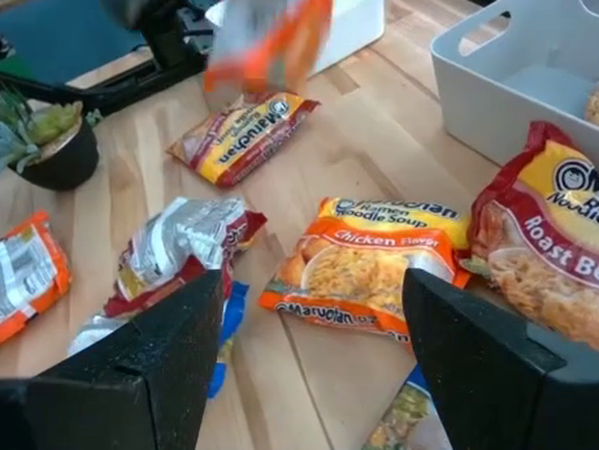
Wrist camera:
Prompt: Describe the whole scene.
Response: Several packets of instant noodles are scattered over a light wooden surface, with dark gripper fingers reaching in from the bottom. Pale bins stand toward the back and right, and a small potted plant sits on the left. One orange packet near the top is blurred, as if it's moving.

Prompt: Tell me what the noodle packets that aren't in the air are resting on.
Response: A wooden tabletop

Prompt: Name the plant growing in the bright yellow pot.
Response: The pot is black rather than yellow, and it holds a succulent-like plant.

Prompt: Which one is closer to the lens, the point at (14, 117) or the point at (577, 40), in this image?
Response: The point at (577, 40).

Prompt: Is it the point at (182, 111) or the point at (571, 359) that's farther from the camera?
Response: The point at (182, 111).

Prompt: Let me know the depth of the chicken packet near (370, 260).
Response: 26.6 centimetres.

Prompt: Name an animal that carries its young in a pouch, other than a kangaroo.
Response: A wombat carries its young in a pouch.

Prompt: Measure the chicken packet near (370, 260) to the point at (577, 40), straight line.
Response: 28.1 centimetres.

